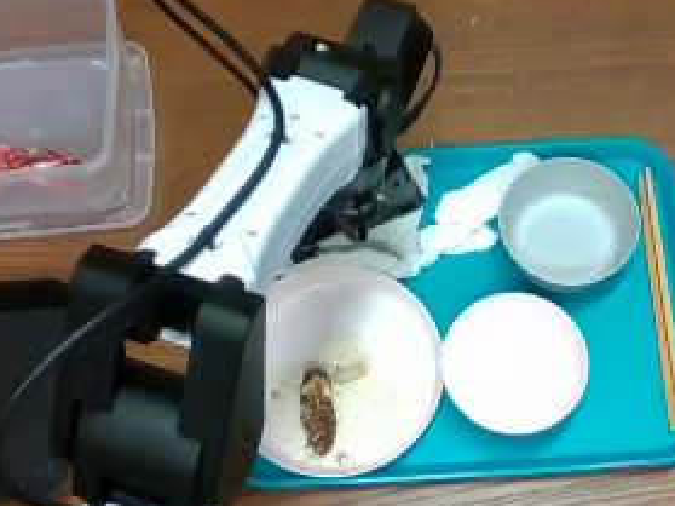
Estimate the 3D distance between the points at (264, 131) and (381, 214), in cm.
24.3
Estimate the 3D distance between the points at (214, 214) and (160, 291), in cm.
4.9
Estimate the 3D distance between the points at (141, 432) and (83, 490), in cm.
5.2
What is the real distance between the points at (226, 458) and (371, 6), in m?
0.358
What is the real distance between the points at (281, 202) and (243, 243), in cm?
4.1
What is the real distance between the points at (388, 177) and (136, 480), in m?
0.372
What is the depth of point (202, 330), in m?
0.518
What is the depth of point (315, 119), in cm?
63.1
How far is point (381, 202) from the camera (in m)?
0.851
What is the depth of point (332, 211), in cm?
83.0
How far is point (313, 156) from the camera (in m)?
0.614
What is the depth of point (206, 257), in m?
0.543
